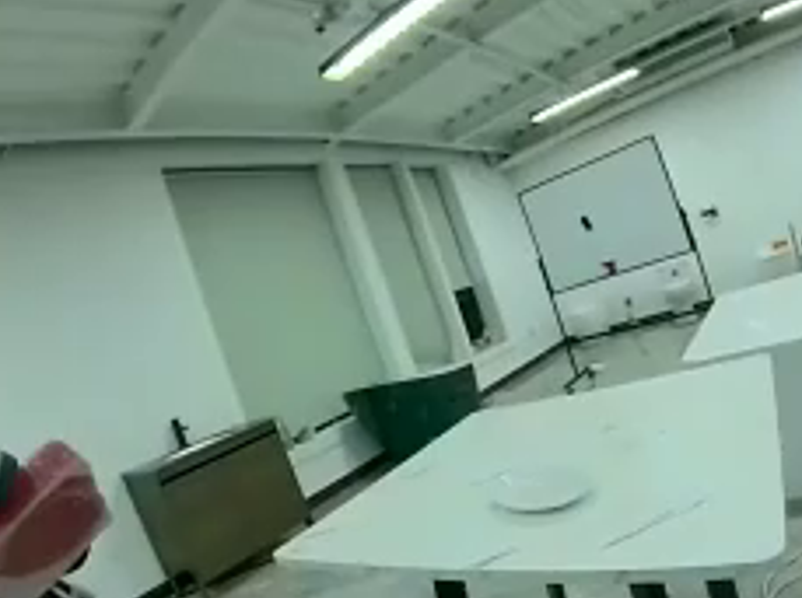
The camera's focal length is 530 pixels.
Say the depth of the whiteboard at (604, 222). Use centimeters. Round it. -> Measured from the camera, the whiteboard at (604, 222) is 409 cm away.
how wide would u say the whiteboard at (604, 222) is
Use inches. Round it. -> Edge to edge, the whiteboard at (604, 222) spans 45 in.
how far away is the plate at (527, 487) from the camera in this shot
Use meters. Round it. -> The estimated depth of the plate at (527, 487) from the camera is 0.74 m.
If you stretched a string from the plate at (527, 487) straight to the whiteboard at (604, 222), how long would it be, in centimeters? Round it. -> The actual distance between the plate at (527, 487) and the whiteboard at (604, 222) is close to 389 cm.
